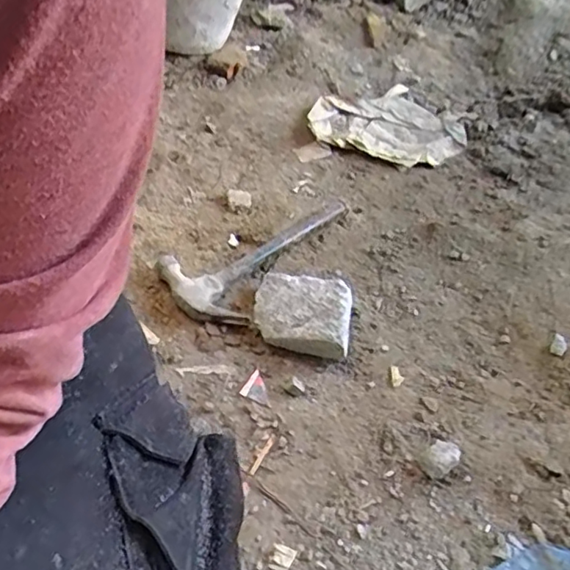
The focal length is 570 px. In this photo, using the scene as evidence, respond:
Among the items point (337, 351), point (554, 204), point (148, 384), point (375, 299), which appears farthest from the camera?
point (554, 204)

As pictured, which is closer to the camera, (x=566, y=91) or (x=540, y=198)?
(x=540, y=198)

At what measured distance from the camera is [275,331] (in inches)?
25.90

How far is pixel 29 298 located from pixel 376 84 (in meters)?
1.017

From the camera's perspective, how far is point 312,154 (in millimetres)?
917

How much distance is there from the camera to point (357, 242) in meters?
0.800

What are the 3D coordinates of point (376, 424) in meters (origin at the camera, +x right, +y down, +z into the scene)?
(0.097, 0.148, 0.610)

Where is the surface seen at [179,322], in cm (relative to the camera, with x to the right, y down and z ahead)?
(-12.4, 4.4, 67.5)

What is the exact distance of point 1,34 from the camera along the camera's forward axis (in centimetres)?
13.3

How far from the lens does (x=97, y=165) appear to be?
0.604 ft

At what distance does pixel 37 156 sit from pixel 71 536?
17.0 centimetres

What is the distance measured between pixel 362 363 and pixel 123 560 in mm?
449

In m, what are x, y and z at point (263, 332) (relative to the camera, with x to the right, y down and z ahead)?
(-0.025, 0.055, 0.667)

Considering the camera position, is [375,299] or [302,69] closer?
[375,299]

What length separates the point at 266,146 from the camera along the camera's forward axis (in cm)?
91.5

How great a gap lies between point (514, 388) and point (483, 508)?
161 mm

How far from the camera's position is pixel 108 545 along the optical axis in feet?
0.833

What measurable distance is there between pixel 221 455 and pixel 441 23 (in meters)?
1.278

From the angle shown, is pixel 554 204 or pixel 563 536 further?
pixel 554 204

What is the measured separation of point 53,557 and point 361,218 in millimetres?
654

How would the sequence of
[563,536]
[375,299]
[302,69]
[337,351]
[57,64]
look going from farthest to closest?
1. [302,69]
2. [375,299]
3. [337,351]
4. [563,536]
5. [57,64]

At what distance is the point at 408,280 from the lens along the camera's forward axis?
77.3cm

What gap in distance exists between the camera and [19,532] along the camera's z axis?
24.2 centimetres
